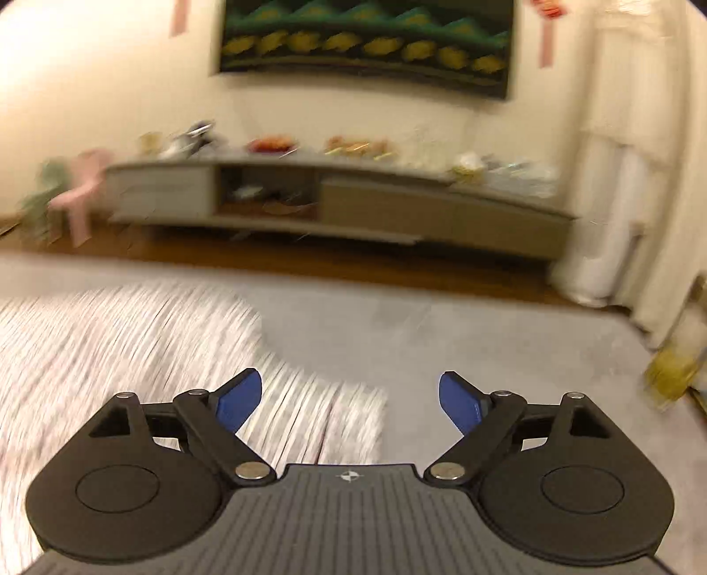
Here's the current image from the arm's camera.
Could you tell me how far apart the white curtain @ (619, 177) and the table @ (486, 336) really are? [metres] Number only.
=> 1.38
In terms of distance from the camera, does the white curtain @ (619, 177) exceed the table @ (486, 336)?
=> Yes
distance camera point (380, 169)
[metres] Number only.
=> 1.27
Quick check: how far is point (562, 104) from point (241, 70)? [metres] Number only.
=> 1.61
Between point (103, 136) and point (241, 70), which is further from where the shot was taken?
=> point (103, 136)
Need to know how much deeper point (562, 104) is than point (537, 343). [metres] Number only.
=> 0.90
